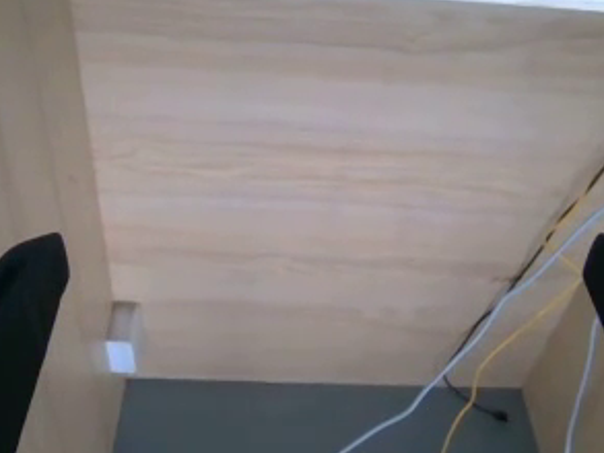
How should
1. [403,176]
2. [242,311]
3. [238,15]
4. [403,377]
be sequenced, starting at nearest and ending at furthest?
[238,15] → [403,176] → [242,311] → [403,377]

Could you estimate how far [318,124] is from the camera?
2.831ft

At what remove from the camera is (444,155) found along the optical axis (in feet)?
2.959

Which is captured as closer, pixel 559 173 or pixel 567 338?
pixel 559 173

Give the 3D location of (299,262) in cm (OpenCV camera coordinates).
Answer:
(-0.1, 5.6, 101.1)

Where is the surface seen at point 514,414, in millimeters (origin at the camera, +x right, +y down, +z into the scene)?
(372, 331, 1195)

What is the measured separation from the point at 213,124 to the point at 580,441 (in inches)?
28.25

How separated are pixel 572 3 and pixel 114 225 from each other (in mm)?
782

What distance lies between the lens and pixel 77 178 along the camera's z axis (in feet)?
2.594

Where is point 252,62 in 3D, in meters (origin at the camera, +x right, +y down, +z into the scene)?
(-0.054, -0.182, 0.803)

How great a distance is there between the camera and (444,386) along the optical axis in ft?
4.001

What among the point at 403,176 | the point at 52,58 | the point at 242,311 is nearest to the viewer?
the point at 52,58

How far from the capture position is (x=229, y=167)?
2.931 ft

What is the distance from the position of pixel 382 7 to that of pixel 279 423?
686 millimetres

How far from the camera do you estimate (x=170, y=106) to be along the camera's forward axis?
0.831 meters

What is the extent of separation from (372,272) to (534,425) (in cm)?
42.7

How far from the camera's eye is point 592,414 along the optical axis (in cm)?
101.2

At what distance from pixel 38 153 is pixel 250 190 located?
0.331 metres

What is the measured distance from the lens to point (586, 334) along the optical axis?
1049mm

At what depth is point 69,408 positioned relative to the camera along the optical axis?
78.3cm

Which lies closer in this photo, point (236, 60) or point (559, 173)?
point (236, 60)

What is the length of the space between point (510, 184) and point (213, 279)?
436mm
